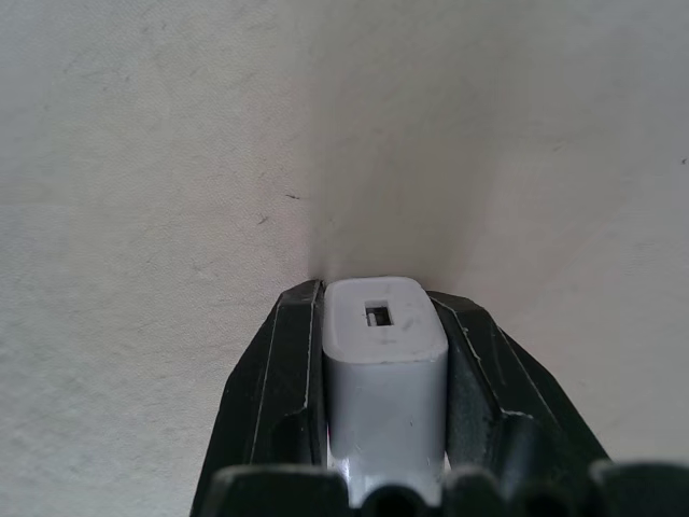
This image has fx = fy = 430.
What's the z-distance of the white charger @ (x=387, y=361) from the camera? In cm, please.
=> 7.2 cm
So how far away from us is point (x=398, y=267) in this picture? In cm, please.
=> 9.9 cm
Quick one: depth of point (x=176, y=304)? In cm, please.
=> 10.2 cm
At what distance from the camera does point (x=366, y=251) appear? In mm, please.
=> 97 mm
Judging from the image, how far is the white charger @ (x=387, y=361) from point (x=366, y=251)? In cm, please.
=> 3.2 cm
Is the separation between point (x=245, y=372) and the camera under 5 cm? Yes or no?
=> no
